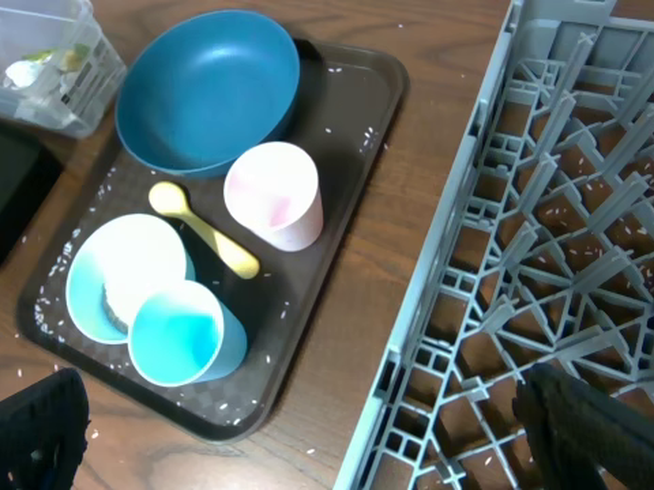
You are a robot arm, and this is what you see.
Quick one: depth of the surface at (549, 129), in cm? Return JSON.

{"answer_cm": 36.3}

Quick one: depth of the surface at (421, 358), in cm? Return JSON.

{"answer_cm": 35.5}

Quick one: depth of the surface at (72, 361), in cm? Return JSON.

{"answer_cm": 40.8}

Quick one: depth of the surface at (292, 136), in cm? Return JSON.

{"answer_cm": 45.9}

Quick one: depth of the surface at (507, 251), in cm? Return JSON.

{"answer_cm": 34.9}

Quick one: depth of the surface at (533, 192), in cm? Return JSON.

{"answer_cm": 36.3}

